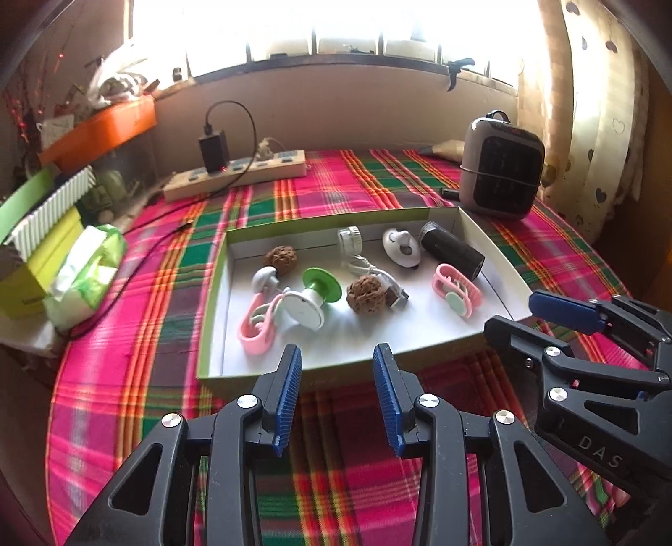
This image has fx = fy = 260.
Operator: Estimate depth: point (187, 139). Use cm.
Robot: Approx. 44.1 centimetres
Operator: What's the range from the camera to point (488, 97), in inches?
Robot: Approx. 16.7 inches
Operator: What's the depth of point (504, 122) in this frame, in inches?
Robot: Approx. 8.8 inches
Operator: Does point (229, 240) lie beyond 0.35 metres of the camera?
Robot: No
